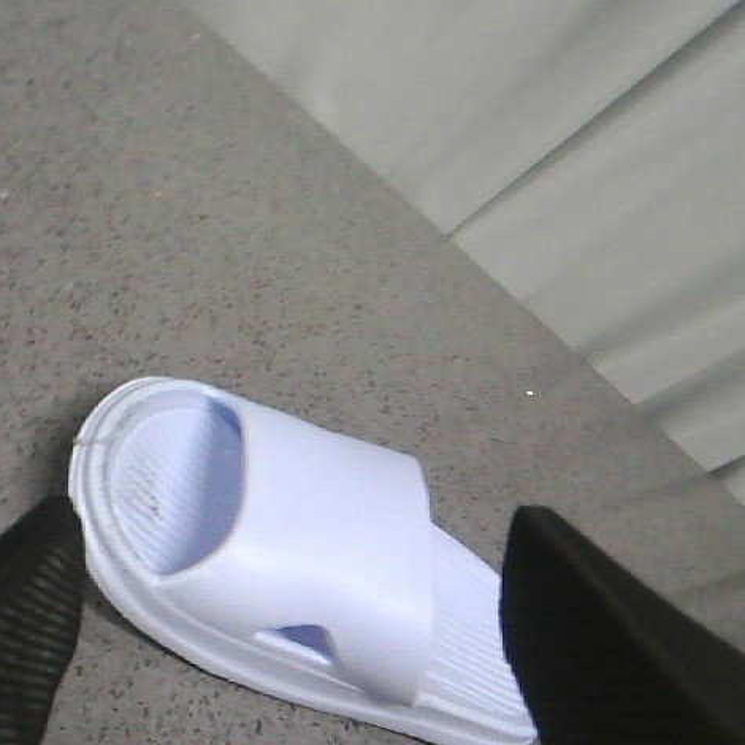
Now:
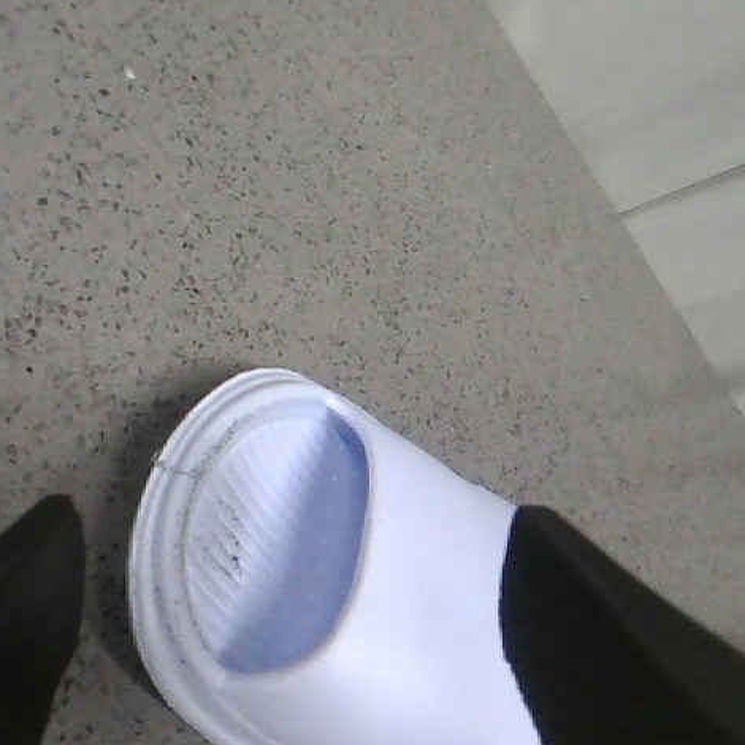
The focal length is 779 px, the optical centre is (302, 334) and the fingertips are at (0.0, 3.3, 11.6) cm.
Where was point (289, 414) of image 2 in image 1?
[176, 404]
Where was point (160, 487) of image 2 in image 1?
[81, 457]
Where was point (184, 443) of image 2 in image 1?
[94, 425]
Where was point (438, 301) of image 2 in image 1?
[295, 321]
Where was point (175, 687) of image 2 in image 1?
[119, 590]
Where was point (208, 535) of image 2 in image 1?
[127, 490]
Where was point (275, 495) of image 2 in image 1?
[178, 465]
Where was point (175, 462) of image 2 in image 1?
[89, 438]
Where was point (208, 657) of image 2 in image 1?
[142, 565]
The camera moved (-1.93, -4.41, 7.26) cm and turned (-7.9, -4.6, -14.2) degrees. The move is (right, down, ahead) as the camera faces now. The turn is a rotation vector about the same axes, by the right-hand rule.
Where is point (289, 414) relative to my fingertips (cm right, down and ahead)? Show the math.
Match in image 1: (176, 404)
Lens distortion: small
Corrected for the turn = (176, 404) rotated by (7.9, 4.6, 14.2) degrees = (239, 272)
Parallax in y = 272 - 414 = -142 px
Pixels from centre = 272 - 334 = -62 px
Depth = (focal length * move down - pixels from centre * move ahead) / parallax = (779 * (-4.41) - (-62) * 7.26) / (-142) = (-3435.39 - (-450.12)) / (-142) = -2985.27 / (-142) = 21.0 cm
Right of the camera = (x - centre x) * depth / focal length = (289 - 302) * 21.0 / 779 = -0.4 cm
Down from the camera = (y - centre y) * depth / focal length = (414 - 334) * 21.0 / 779 = 2.2 cm
From the fingertips = (right, down, depth) - fingertips = (-0.4, 2.2, 21.0) - (0.0, 3.3, 11.6) = (-0.4, -1.1, 9.4) cm
Would closing now pinch that exact spot? no
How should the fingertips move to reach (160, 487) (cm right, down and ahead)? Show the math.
Match in image 1: (81, 457)
Lens distortion: small
Corrected for the turn = (81, 457) rotated by (7.9, 4.6, 14.2) degrees = (139, 300)
Parallax in y = 300 - 487 = -187 px
Pixels from centre = 300 - 334 = -34 px
Depth = (focal length * move down - pixels from centre * move ahead) / parallax = (779 * (-4.41) - (-34) * 7.26) / (-187) = (-3435.39 - (-246.84)) / (-187) = -3188.55 / (-187) = 17.1 cm
Right of the camera = (x - centre x) * depth / focal length = (160 - 302) * 17.1 / 779 = -3.1 cm
Down from the camera = (y - centre y) * depth / focal length = (487 - 334) * 17.1 / 779 = 3.4 cm
From the fingertips = (right, down, depth) - fingertips = (-3.1, 3.4, 17.1) - (0.0, 3.3, 11.6) = (-3.1, 0.1, 5.5) cm
Would closing now pinch that exact spot? no
